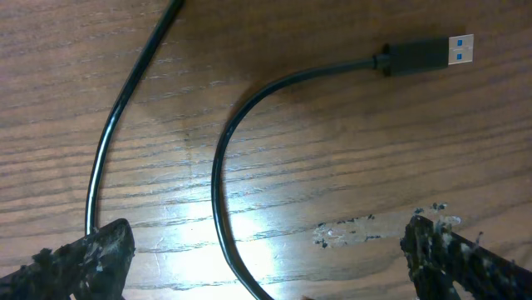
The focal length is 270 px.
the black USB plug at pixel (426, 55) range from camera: 12.3 centimeters
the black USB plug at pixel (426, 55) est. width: 1.4 centimeters
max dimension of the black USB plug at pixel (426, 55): 4.8 centimeters
